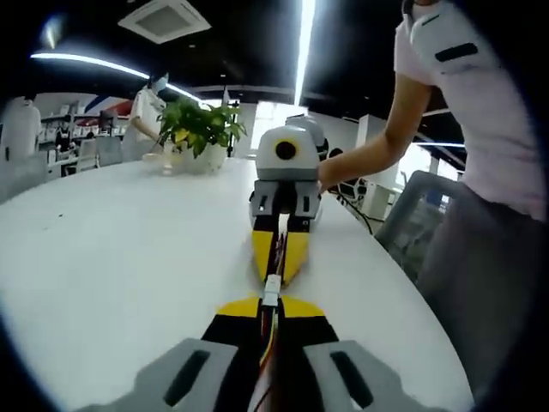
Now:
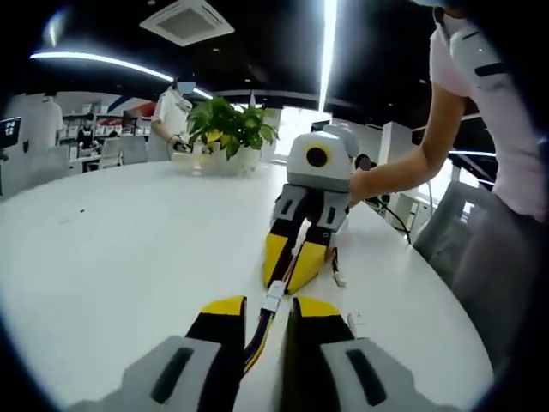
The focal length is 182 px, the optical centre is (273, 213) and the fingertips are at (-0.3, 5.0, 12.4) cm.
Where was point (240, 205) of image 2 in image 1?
[212, 202]
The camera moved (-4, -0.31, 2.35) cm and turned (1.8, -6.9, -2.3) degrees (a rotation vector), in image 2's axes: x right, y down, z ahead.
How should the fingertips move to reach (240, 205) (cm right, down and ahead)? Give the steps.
Same point in image 1: (212, 202)
Lens distortion: too large to triangulate
Depth: about 36.0 cm
Right of the camera = (x - centre x) * depth / focal length = (240 - 273) * 36.0 / 182 = -6.5 cm
Down from the camera = (y - centre y) * depth / focal length = (205 - 213) * 36.0 / 182 = -1.6 cm
From the fingertips = (right, down, depth) - fingertips = (-6.5, -1.6, 36.0) - (-0.3, 5.0, 12.4) = (-6.2, -6.6, 23.6) cm
Between the fingers? no
